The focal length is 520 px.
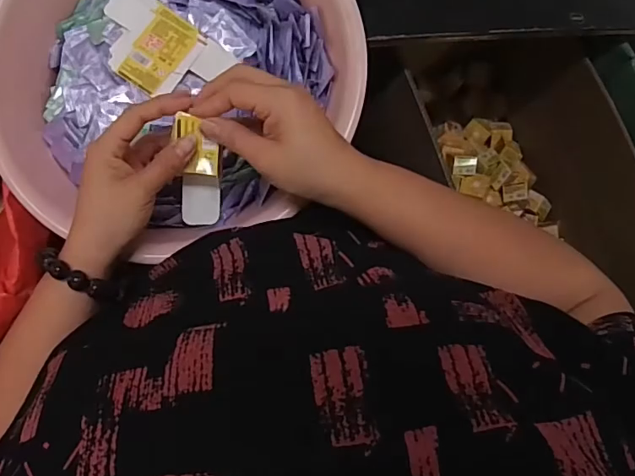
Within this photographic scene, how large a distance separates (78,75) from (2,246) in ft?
0.725

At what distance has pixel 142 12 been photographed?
47.0 cm

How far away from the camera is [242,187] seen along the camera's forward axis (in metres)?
0.471

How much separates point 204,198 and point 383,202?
0.163 m

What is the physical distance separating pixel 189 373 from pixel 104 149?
19.6 centimetres

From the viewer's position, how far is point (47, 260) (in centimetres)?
34.1

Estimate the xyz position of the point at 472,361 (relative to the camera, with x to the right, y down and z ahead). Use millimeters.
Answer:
(77, 61, 242)

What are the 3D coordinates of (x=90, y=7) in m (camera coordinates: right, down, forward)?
(-0.238, -0.245, 0.476)

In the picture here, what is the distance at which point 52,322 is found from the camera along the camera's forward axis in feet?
1.143

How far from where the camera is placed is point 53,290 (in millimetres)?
343

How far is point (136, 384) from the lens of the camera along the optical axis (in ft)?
0.804

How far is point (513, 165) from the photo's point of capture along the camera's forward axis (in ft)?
3.062

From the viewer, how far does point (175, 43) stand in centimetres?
47.2

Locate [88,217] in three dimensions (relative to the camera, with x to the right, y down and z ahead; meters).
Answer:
(-0.166, -0.012, 0.356)

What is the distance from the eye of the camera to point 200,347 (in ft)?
0.866
